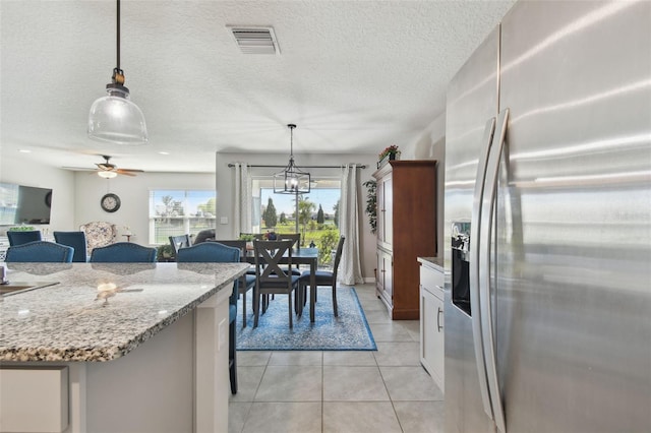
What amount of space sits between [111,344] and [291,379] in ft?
6.21

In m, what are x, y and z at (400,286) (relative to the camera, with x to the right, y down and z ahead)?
(0.90, 0.84, 3.57)

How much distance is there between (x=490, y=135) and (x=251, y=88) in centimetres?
250

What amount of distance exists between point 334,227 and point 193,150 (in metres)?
3.04

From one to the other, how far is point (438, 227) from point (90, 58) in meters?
3.74

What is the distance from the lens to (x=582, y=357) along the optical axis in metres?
0.61

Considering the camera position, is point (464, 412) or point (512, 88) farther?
point (464, 412)

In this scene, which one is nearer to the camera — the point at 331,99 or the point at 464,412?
the point at 464,412

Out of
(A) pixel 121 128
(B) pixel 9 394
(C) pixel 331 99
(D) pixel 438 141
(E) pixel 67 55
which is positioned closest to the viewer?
(B) pixel 9 394

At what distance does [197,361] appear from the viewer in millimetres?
1229

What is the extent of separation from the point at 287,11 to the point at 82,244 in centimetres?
528

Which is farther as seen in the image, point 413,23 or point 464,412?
point 413,23

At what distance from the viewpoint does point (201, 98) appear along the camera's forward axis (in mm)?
3100

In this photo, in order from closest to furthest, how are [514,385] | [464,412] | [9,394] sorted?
[9,394], [514,385], [464,412]

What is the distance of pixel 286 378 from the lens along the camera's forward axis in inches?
90.2

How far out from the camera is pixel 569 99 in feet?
2.16

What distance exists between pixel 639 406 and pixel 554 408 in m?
0.22

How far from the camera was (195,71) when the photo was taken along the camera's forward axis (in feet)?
8.32

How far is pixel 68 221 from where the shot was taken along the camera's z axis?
7.68m

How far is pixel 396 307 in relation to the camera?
140 inches

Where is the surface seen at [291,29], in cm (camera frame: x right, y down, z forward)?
(-23, -124, 196)

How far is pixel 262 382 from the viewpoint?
223 cm

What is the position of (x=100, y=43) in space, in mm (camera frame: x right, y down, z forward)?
(-1613, -1242, 2115)
